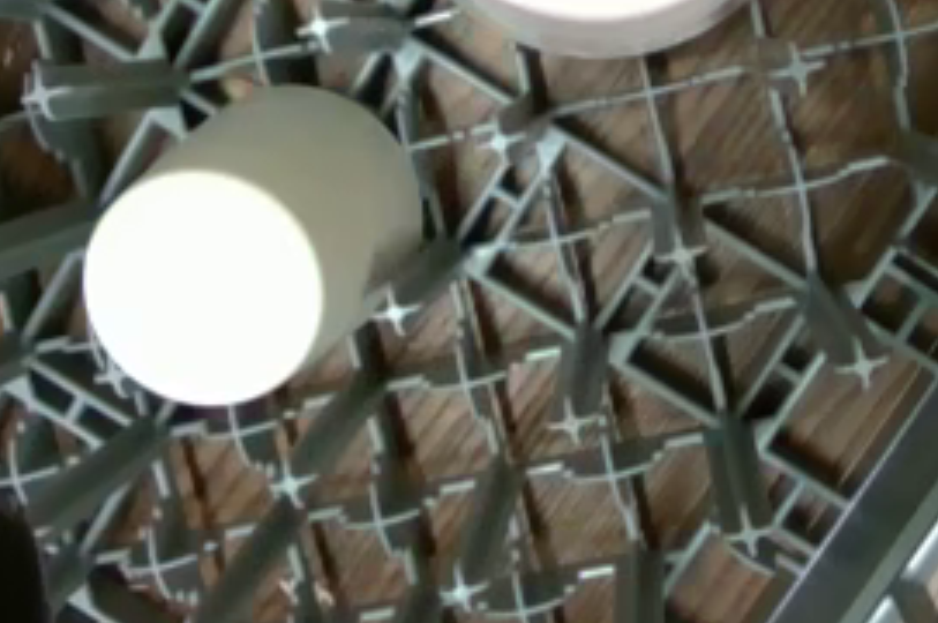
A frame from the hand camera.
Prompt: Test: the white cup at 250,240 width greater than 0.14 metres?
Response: No

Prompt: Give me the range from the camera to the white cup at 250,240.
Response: About 25.7 centimetres from the camera.

